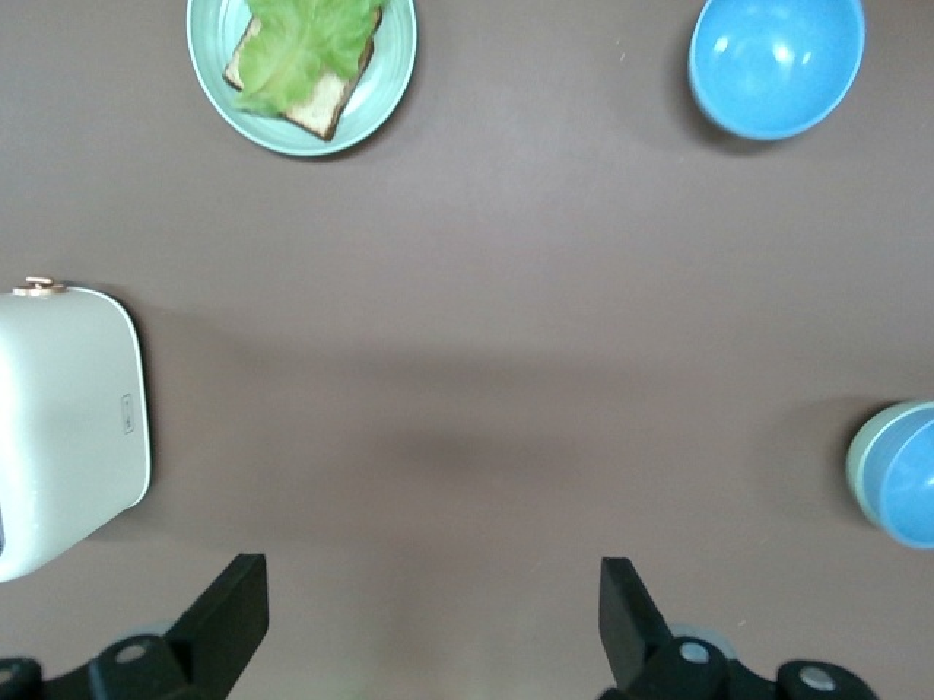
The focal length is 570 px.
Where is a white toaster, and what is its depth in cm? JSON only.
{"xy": [73, 393], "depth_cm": 46.6}
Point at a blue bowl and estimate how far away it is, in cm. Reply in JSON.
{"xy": [890, 458], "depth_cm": 49.0}
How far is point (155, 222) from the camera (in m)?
0.542
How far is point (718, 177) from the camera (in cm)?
51.5
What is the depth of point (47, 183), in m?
0.538
